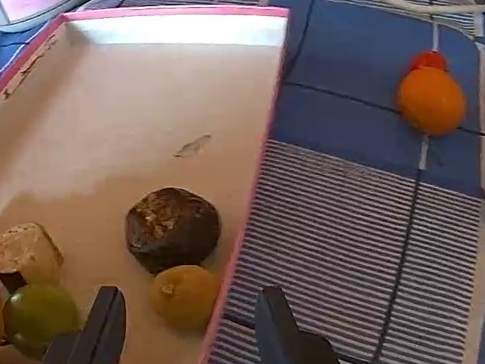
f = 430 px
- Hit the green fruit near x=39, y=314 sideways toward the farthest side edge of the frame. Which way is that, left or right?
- Right.
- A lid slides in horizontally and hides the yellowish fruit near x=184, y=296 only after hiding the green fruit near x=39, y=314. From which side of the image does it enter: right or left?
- Left.
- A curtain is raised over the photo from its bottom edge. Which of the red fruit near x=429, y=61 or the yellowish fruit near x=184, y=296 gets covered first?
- The yellowish fruit.
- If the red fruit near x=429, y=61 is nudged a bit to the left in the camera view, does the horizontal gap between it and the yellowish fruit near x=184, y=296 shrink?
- Yes.
